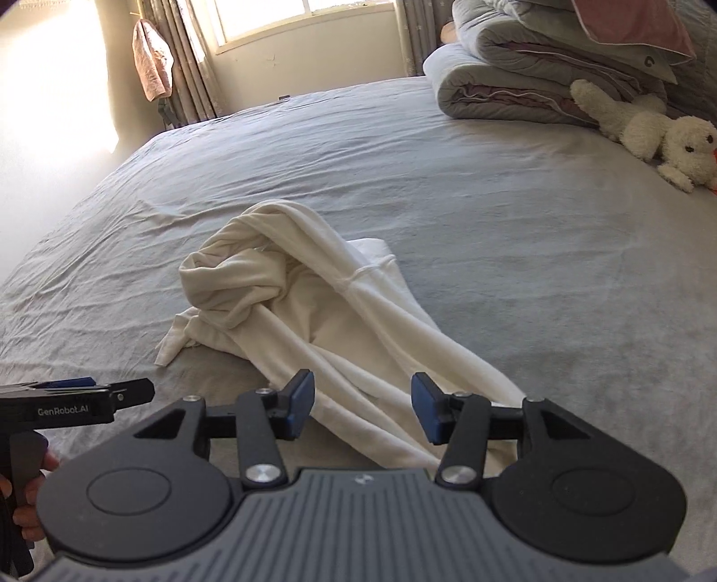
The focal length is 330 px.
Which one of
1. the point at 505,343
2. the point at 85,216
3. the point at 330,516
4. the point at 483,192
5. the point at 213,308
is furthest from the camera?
the point at 85,216

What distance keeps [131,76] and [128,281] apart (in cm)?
249.0

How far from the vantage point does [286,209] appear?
0.266m

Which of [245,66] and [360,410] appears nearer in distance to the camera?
[360,410]

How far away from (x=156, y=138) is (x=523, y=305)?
1838 mm

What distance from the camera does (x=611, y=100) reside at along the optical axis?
39.8cm

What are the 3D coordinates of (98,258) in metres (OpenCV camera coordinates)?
(-0.493, -0.074, 0.478)

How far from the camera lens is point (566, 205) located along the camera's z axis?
329 mm

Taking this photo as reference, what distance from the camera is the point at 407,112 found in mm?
725

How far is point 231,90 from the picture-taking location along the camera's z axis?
6.818ft

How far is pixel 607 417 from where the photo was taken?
0.158 metres

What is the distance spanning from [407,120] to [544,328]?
2.016 feet

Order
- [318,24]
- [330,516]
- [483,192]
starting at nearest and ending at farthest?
[330,516] → [483,192] → [318,24]

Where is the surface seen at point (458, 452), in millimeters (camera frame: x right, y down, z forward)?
(21, 33, 64)

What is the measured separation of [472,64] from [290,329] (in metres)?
0.654

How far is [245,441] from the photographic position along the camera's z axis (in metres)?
0.068

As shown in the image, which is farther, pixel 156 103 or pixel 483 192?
pixel 156 103

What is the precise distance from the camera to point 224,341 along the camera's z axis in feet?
0.831

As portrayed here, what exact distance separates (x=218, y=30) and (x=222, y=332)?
9.019 feet

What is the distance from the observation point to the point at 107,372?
0.267 m

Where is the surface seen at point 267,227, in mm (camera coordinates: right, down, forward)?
(-78, -59, 265)

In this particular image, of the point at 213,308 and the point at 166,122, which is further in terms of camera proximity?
the point at 166,122

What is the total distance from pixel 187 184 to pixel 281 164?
0.248 m
